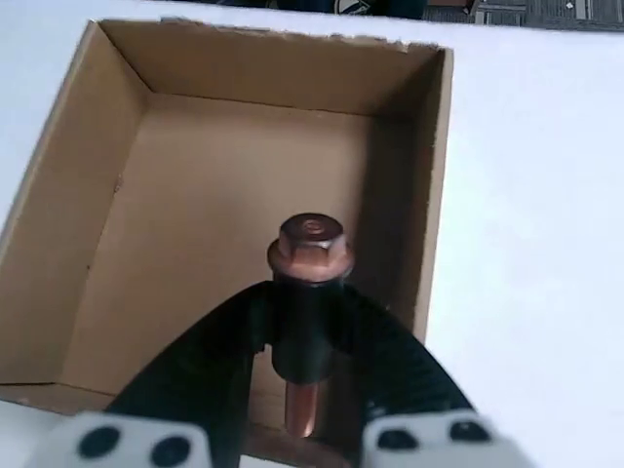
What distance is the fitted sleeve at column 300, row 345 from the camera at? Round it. 13 centimeters
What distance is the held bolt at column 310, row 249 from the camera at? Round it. 11 centimeters
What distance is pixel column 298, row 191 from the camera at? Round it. 21 centimeters
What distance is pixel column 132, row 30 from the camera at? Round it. 19 centimeters
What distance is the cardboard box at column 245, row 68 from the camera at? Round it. 20 centimeters
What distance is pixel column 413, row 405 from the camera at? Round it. 9 centimeters
